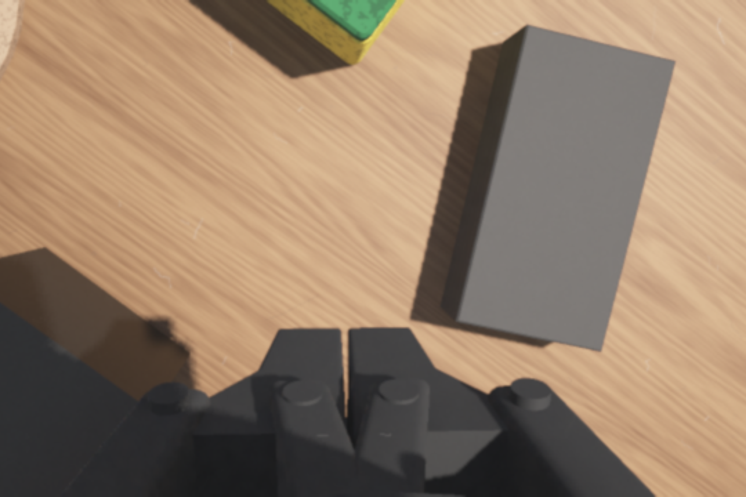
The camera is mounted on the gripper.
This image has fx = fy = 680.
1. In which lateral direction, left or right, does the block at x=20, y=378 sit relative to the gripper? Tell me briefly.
left
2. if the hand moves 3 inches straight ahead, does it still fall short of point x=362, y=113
Yes.
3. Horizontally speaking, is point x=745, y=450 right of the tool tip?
Yes.
